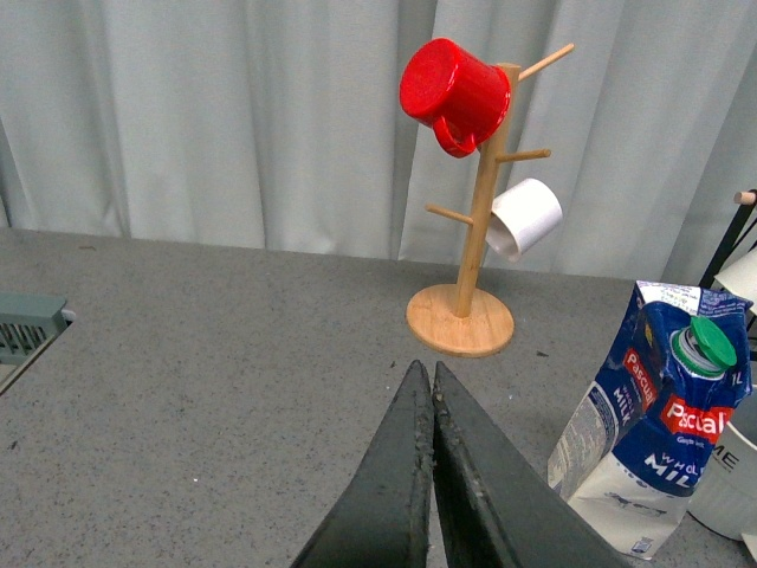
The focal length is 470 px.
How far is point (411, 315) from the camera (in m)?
0.568
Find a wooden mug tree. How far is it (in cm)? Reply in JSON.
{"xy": [468, 250], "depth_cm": 51.6}
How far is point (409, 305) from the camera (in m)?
0.584
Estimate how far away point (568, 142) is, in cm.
58.3
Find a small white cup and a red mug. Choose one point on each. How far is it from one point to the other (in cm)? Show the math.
Small white cup: at (524, 217), depth ≈ 49.0 cm
Red mug: at (455, 91), depth ≈ 37.0 cm
Gap in the image plane ≈ 12.1 cm
Depth gap = 49.0 - 37.0 = 12.0 cm
Total distance = sqrt(gap in the image plane^2 + depth gap^2) = sqrt(12.1^2 + 12.0^2) = 17.0 cm
